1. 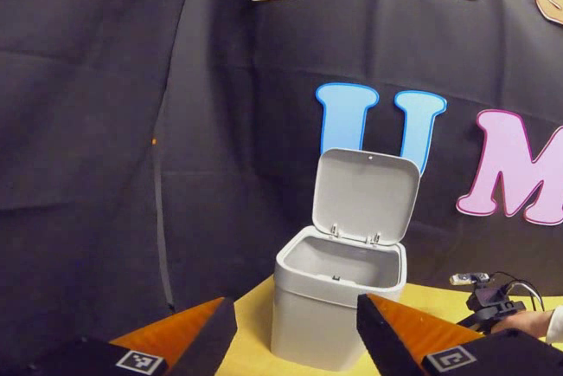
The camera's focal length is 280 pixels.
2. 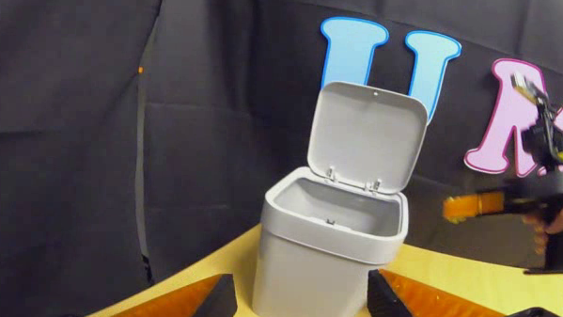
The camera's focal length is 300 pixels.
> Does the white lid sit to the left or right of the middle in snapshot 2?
right
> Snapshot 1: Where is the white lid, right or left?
right
